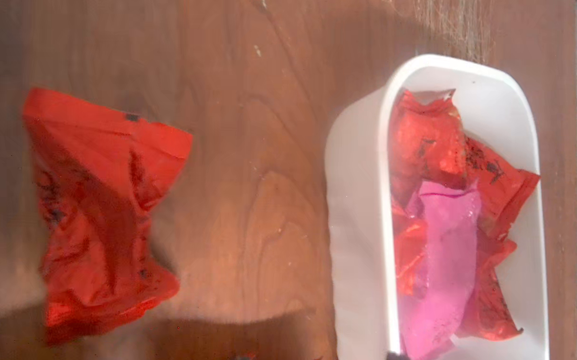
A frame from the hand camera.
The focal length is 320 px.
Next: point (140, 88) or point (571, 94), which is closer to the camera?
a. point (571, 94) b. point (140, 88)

b

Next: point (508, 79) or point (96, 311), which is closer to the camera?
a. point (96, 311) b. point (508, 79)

a

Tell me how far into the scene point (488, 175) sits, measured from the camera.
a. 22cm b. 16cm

a

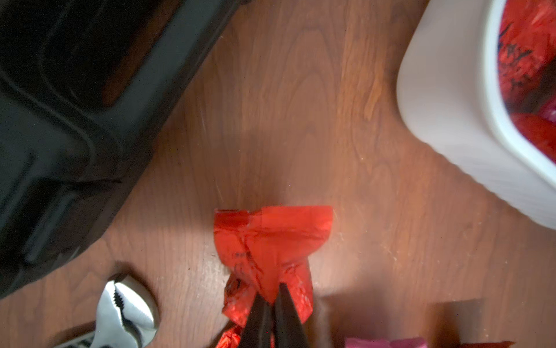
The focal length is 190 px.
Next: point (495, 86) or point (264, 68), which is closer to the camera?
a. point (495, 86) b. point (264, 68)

a

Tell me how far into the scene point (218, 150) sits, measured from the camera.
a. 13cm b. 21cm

a

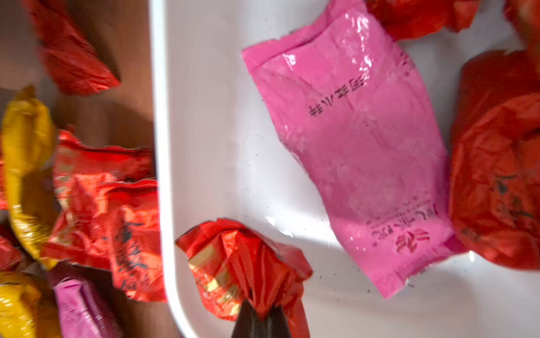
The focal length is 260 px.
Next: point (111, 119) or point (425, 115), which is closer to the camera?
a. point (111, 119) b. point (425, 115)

b

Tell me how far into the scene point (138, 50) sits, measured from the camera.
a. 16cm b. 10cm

a

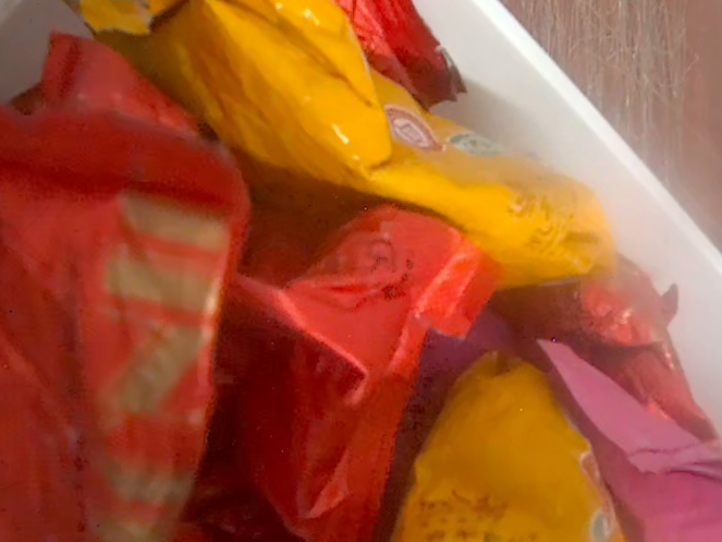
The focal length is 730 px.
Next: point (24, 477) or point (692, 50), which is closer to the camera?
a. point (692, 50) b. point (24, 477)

b

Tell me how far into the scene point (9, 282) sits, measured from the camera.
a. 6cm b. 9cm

b

